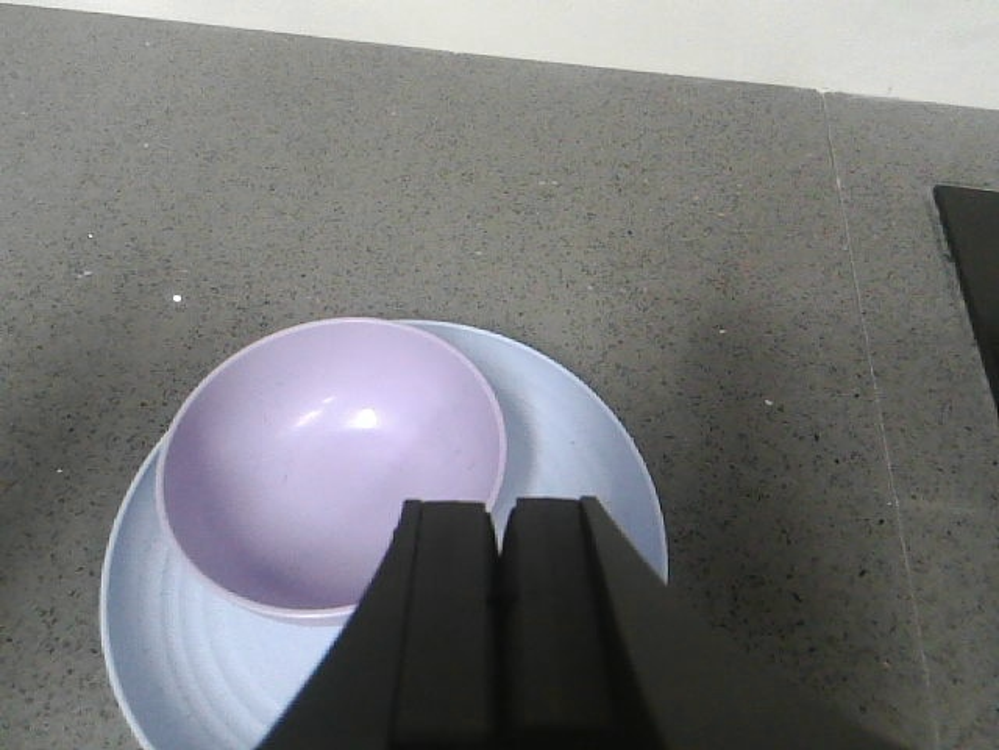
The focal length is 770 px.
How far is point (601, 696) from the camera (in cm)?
7.7
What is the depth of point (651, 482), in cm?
32.9
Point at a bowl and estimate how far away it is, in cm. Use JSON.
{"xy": [297, 452], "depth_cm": 34.7}
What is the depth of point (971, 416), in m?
0.395
